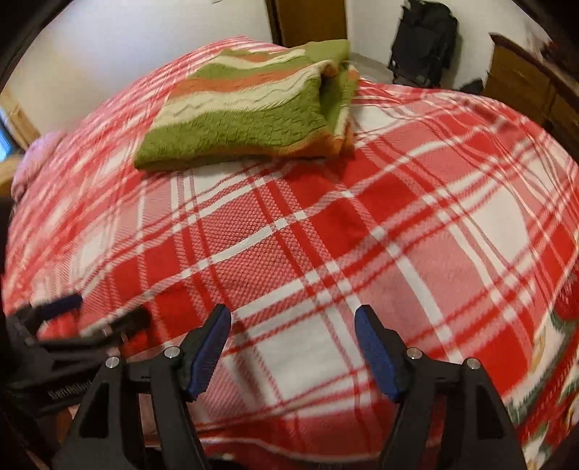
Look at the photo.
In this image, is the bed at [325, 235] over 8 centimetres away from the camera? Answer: yes
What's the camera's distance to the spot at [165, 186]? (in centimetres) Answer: 20.1 centimetres
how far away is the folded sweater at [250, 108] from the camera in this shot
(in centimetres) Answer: 17.6 centimetres
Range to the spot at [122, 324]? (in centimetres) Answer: 9.7 centimetres
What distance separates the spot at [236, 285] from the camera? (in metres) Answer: 0.143 metres
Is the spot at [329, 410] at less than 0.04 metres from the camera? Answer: no
